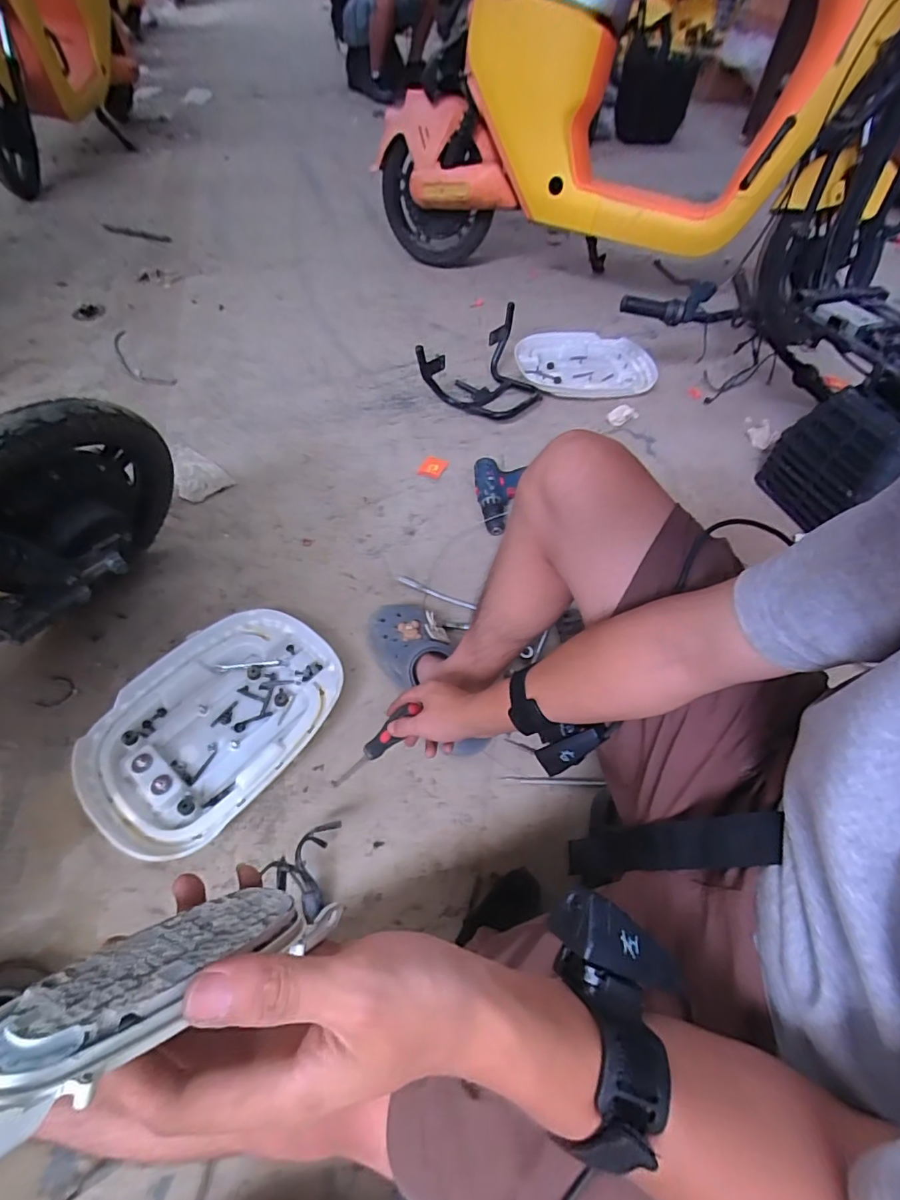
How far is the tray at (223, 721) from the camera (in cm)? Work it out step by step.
Edge pixels: (100, 834), (309, 626)
Physical size ≈ 42.7 cm
Size in pixels = √((309 - 100)² + (834 - 626)²) = 295 px
Focal length ≈ 510 px
Depth = focal length × physical size / size in pixels = 510 × 42.7 / 295 = 73.8 cm
